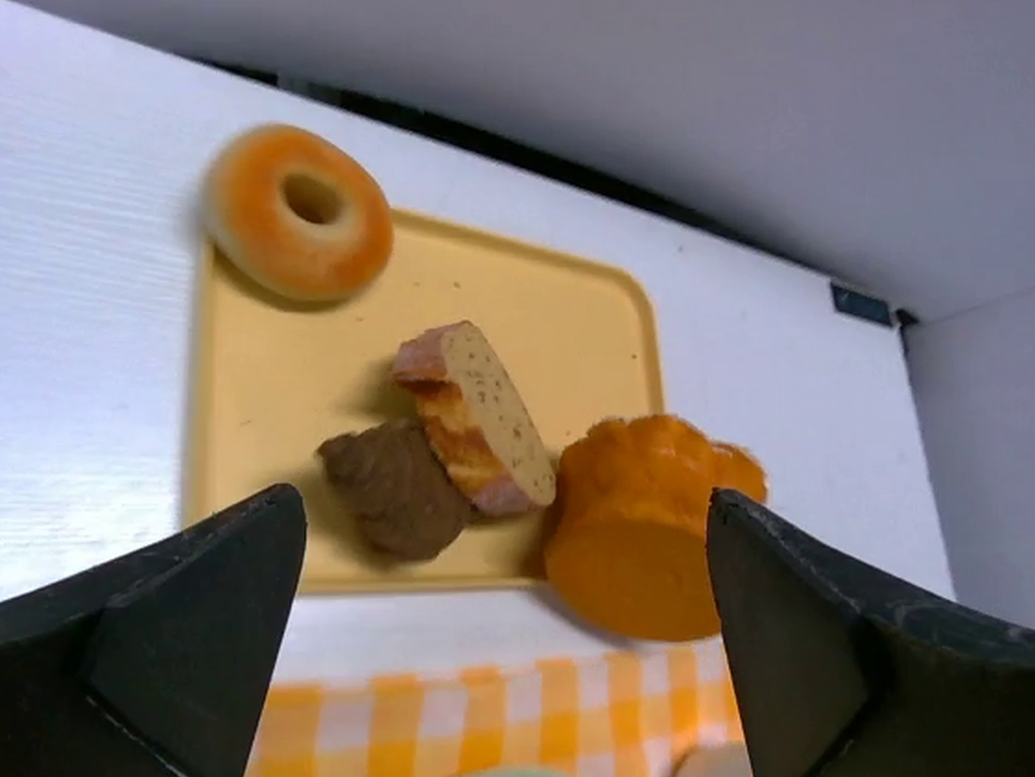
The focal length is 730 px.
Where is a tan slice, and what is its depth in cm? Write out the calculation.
Location: (482, 432)
Opposite edges: (426, 332), (526, 511)
Span in pixels = √((526 − 426)² + (511 − 332)²) = 205 px
Physical span ≈ 10.6 cm
Depth = focal length × physical span ÷ span in pixels = 730 × 10.6 ÷ 205 = 37.7 cm
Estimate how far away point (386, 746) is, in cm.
35.0
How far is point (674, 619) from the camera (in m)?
0.403
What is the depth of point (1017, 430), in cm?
71.7
